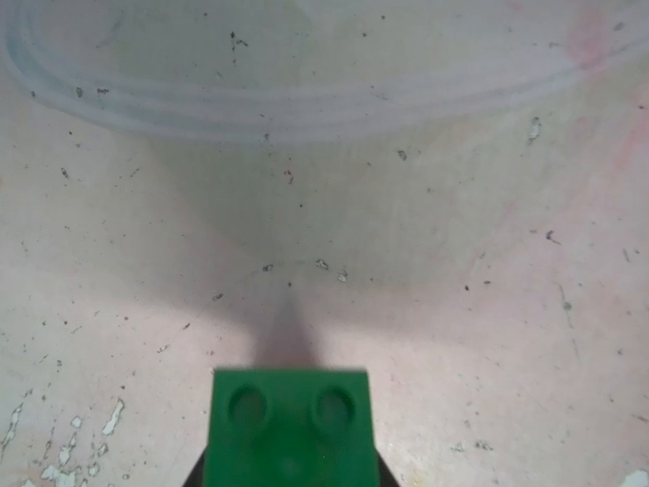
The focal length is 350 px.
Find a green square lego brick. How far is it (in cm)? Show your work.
Position in the image: (291, 467)
Edges: (206, 449), (375, 449)
Size in the image = 375 - 206 = 169 px
True size: about 3.1 cm
Depth = focal length * true size / size in the image = 350 * 3.1 / 169 = 6.4 cm
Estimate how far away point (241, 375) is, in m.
0.07
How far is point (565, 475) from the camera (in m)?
0.14
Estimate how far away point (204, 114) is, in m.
0.13
